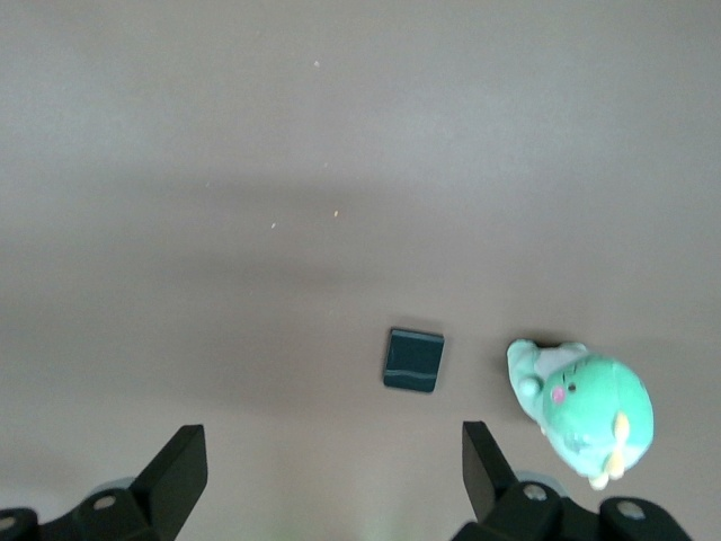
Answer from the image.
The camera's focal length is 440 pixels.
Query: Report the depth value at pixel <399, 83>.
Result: About 51.1 centimetres.
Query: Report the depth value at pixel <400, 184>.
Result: About 53.9 centimetres.
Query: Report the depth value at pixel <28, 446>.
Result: About 67.6 centimetres.
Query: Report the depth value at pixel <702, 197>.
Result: About 52.1 centimetres.
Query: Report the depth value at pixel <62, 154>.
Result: About 55.6 centimetres.
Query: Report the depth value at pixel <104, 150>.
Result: About 55.1 centimetres.
